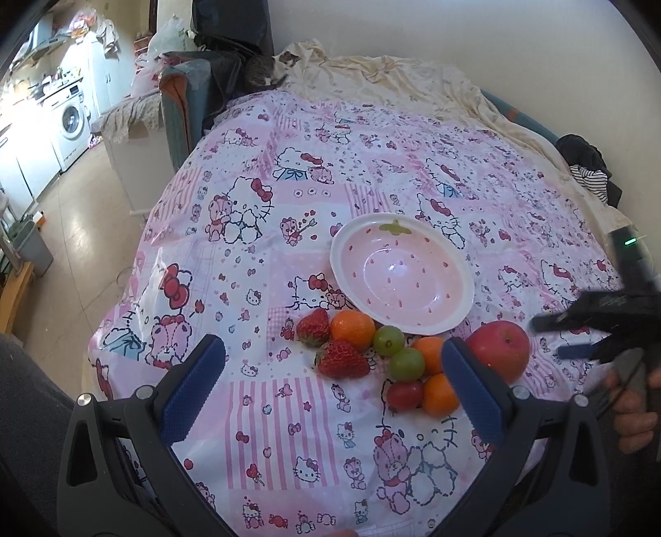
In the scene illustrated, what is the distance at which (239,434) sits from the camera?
0.148m

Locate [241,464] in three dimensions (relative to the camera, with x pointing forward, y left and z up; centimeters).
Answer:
(13.2, 6.5, -14.4)

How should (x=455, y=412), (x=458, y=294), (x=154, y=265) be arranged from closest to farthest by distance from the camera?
(x=455, y=412)
(x=154, y=265)
(x=458, y=294)

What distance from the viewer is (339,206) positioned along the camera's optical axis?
383 millimetres

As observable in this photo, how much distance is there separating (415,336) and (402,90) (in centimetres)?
136.0

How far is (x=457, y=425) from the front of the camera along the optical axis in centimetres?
19.5

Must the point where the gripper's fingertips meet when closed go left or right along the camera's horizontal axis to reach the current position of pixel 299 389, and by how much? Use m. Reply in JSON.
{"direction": "left", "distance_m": 0.027}

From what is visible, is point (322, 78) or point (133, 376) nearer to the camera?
point (133, 376)

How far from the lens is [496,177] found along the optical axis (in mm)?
582

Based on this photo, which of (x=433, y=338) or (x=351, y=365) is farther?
(x=433, y=338)

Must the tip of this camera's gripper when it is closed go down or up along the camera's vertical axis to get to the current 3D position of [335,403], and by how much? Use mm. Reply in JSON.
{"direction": "down", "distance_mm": 80}

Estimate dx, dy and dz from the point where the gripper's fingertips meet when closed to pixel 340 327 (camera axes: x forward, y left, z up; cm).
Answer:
(10.4, -0.9, -2.4)

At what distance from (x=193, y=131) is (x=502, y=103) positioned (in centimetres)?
151.4

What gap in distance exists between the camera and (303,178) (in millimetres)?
412

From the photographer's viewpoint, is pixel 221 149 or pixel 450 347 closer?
pixel 450 347

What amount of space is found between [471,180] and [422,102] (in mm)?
837

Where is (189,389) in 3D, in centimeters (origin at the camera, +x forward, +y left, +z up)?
(7.2, 5.0, -4.4)

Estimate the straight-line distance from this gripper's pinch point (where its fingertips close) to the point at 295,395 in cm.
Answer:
9.6

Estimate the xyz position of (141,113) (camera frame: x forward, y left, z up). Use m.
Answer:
(0.495, 0.565, 0.450)

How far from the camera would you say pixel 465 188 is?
0.505 m

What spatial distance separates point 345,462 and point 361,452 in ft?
0.051

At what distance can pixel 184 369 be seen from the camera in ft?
0.250

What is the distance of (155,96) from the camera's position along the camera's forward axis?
49.0cm

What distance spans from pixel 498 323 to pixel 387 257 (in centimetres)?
17.7

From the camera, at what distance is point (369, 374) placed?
0.729 feet

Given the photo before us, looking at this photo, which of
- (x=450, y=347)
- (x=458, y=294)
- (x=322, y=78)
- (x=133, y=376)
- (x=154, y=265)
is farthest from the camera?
(x=322, y=78)

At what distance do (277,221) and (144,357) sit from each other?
0.810ft
